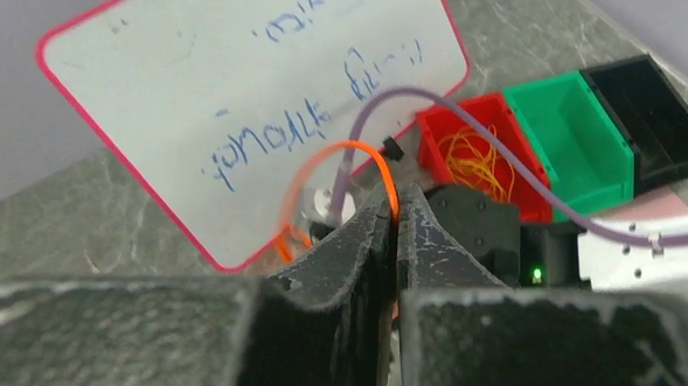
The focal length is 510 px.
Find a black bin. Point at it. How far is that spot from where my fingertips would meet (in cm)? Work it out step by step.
Where the fingertips would meet: at (399, 188), depth: about 14.9 cm
Black bin: at (660, 126), depth: about 71.5 cm
Forward = object depth - fingertip depth = 71.5 - 14.9 = 56.6 cm
Right of the fingertips: about 34.8 cm
Down from the fingertips: about -2.1 cm
Total distance = sqrt(forward^2 + right^2 + down^2) = sqrt(56.6^2 + 34.8^2 + (-2.1)^2) = 66.5 cm
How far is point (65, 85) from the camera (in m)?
0.43
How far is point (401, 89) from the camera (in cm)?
65.0
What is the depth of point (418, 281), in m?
0.07
